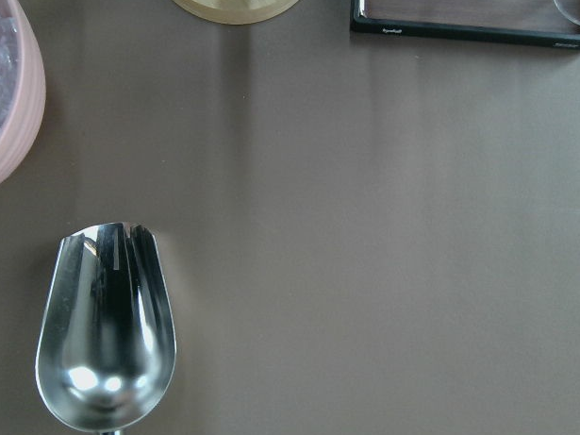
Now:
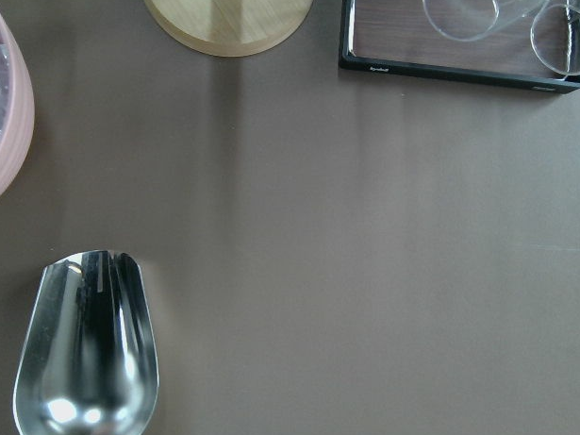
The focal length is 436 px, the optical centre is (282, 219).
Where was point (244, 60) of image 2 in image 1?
[253, 27]
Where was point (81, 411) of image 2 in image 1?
[102, 380]
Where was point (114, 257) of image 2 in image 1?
[130, 229]
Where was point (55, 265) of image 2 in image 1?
[72, 237]
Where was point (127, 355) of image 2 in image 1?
[145, 325]
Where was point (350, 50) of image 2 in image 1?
[361, 12]
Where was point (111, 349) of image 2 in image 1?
[129, 320]
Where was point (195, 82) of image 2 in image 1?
[204, 51]
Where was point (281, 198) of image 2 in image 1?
[294, 167]
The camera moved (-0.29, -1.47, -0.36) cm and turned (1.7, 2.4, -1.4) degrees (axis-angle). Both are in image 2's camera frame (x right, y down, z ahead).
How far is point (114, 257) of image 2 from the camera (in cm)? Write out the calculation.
Match in image 1: (130, 229)
Lens distortion: small
Corrected for the turn = (130, 229) rotated by (-1.7, -2.4, 1.4) degrees = (109, 238)
Disparity in y = 238 - 257 = -19 px
Pixels from centre = 238 - 219 = 19 px
Depth = (focal length * move down - pixels from centre * move ahead) / disparity = (436 * (-1.47) - 19 * (-0.36)) / (-19) = (-640.92 - (-6.84)) / (-19) = -634.08 / (-19) = 33.4 cm
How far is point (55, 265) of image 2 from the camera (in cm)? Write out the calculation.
Match in image 1: (72, 237)
Lens distortion: small
Corrected for the turn = (72, 237) rotated by (-1.7, -2.4, 1.4) degrees = (48, 245)
Disparity in y = 245 - 265 = -20 px
Pixels from centre = 245 - 219 = 26 px
Depth = (focal length * move down - pixels from centre * move ahead) / disparity = (436 * (-1.47) - 26 * (-0.36)) / (-20) = (-640.92 - (-9.36)) / (-20) = -631.56 / (-20) = 31.6 cm
